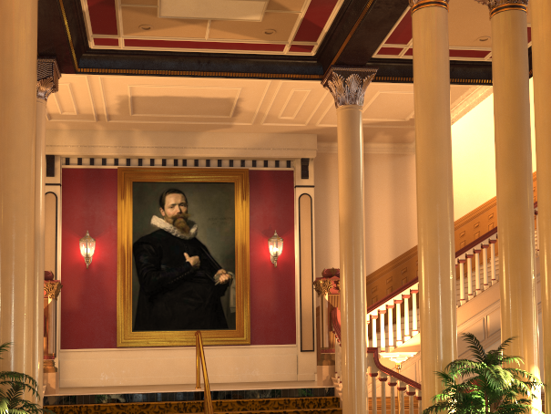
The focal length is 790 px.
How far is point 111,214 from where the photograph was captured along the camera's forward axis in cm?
1522

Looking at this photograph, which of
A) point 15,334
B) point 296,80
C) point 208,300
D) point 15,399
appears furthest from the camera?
point 208,300

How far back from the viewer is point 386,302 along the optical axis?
39.4ft

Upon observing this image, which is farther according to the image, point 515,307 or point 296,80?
point 296,80

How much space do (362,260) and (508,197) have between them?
3.24m

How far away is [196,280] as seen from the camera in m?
15.2

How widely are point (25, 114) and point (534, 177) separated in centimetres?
1243

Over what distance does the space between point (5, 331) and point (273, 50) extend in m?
5.97

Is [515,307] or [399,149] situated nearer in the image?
[515,307]

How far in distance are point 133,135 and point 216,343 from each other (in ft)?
14.0

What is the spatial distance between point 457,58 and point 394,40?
1.22 m

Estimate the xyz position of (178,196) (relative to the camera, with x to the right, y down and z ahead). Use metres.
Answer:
(-1.86, -0.19, 15.47)

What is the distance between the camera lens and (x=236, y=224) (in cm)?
1552

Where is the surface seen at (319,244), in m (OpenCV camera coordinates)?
(0.91, 0.77, 15.99)

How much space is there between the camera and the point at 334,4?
9920 millimetres

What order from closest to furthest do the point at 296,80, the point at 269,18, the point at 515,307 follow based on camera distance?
the point at 515,307 < the point at 269,18 < the point at 296,80

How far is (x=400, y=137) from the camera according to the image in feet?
52.9

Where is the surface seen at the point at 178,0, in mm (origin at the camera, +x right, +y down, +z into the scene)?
(-1168, -2411, 9692)

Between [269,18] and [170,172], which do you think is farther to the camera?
[170,172]

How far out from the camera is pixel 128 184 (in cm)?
1533

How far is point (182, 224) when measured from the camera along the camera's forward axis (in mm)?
15370

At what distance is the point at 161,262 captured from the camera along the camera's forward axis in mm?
15169

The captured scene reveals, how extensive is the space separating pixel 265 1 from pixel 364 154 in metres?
7.15
